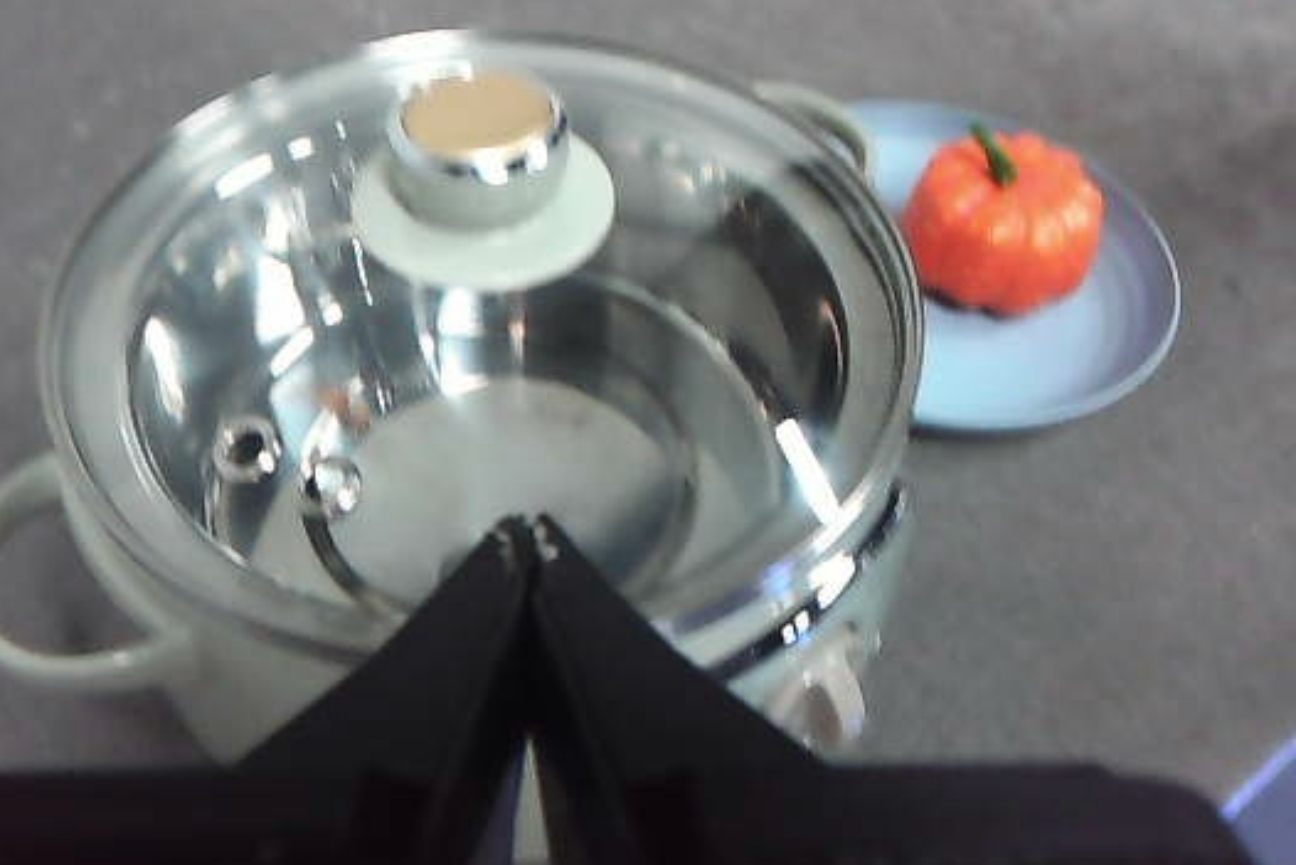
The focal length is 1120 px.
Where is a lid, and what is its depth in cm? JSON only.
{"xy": [444, 282], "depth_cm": 27.5}
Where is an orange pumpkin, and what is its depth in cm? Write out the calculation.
Position in the image: (1004, 215)
Edge pixels: (968, 305), (1042, 138)
Apparent span = sqrt((1042 - 968)**2 + (305 - 138)**2) = 183 px
Physical span ~ 8.0 cm
Distance from the camera = focal length * physical span / apparent span = 1120 * 8.0 / 183 = 49.0 cm
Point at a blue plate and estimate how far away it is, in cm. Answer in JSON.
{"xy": [1058, 363], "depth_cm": 46.9}
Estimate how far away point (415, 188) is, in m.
0.28
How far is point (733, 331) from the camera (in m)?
0.39
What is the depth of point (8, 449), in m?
0.46
